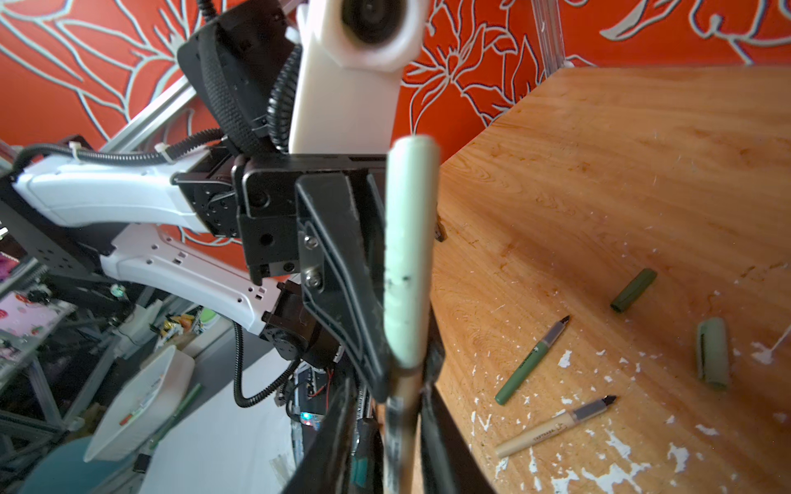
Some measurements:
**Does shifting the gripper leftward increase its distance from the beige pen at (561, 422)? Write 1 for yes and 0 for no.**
1

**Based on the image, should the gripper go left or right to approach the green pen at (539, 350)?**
right

